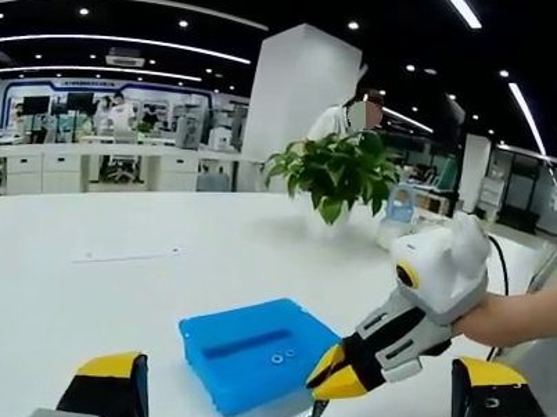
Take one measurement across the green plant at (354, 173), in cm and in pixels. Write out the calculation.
True size ≈ 33.2 cm
Opposite edges: (287, 188), (395, 165)
Apparent size = √((395 − 287)² + (188 − 165)²) = 110 px
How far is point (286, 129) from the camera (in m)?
2.986
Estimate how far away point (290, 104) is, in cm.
292.9
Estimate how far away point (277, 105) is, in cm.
307.3
